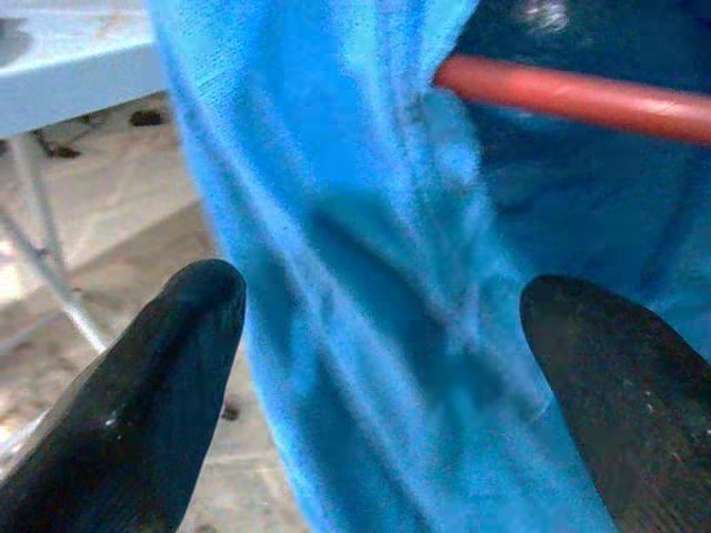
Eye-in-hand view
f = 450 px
How far does the point at (629, 119) lie from the point of view of this shot?
Answer:
82 mm
How far does the point at (120, 418) lie from the point of view of this shot?
Answer:
57 mm
How far does the point at (271, 167) lie from the point of view of this shot?
Answer:
118 mm
How far does the point at (160, 506) lie from the point of view of this shot?
Answer:
63 mm
How far does the point at (290, 54) lie from the point of view of this shot?
Answer:
104 mm
